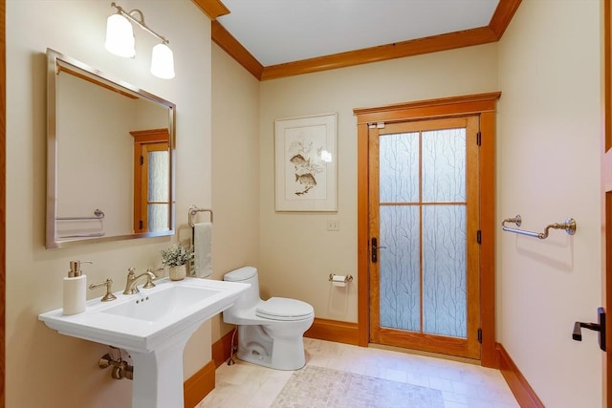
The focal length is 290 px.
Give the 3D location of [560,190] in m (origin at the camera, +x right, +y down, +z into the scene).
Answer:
(1.18, -0.06, 1.32)

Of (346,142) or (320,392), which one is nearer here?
(320,392)

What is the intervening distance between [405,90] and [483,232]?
1324mm

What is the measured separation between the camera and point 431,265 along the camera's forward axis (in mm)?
2385

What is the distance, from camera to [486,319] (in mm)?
2217

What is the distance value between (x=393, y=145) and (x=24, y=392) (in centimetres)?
259

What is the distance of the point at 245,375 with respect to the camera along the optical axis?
6.88ft

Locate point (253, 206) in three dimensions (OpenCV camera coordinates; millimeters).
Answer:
(-507, 28, 2781)

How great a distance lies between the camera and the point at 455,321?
7.64 feet

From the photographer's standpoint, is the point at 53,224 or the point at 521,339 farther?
the point at 521,339

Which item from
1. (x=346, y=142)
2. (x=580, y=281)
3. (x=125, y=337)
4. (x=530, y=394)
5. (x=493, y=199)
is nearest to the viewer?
(x=125, y=337)

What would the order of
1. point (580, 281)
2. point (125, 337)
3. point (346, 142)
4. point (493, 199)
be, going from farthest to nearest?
point (346, 142)
point (493, 199)
point (580, 281)
point (125, 337)

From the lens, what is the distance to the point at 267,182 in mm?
2875

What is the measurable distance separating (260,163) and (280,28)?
1204mm

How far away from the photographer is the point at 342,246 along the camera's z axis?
2617mm

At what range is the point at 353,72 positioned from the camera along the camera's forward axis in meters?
2.59

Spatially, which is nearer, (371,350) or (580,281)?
(580,281)

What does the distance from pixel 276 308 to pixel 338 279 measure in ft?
2.00

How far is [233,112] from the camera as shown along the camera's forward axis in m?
2.45

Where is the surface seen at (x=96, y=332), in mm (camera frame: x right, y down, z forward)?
(-732, 447, 998)

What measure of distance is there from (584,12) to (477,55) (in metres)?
1.21

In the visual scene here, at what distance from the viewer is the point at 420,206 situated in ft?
7.92

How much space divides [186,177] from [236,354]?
5.05 ft
